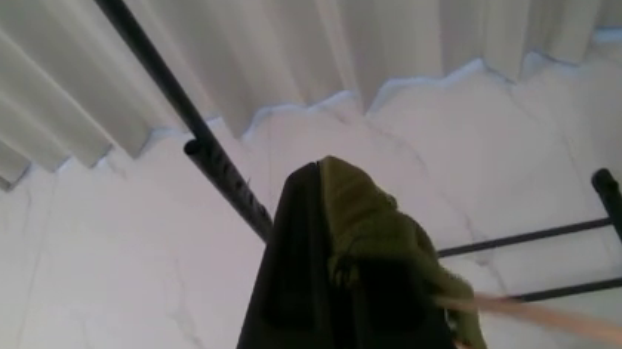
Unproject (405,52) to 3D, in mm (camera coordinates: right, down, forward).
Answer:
(268, -350, 1403)

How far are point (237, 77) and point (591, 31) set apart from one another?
0.949 meters

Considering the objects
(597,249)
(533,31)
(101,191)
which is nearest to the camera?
(597,249)

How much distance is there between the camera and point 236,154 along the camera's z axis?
4.952 feet

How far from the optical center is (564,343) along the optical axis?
3.423 feet

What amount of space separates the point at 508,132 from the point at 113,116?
46.36 inches

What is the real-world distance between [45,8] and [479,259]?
1.240m

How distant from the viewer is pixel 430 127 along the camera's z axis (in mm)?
1403

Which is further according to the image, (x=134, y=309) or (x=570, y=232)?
(x=134, y=309)

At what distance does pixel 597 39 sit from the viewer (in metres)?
1.416

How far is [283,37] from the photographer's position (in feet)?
4.290

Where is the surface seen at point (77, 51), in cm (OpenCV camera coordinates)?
(-64.8, -34.4, 129.5)

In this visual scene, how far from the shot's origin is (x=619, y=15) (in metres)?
1.352

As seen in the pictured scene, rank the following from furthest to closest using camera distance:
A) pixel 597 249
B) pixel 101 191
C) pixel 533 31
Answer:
1. pixel 101 191
2. pixel 533 31
3. pixel 597 249

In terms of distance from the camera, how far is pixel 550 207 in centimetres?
120.8

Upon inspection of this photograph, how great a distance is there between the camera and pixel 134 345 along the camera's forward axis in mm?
1267

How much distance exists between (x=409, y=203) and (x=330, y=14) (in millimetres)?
532

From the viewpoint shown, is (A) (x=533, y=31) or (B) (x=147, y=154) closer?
(A) (x=533, y=31)

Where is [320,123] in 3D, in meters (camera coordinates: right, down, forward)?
(0.028, -0.157, 1.499)

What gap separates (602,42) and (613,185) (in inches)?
19.21

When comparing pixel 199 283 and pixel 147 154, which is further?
pixel 147 154

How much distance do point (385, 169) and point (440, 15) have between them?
42.7 cm

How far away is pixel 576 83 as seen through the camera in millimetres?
1369
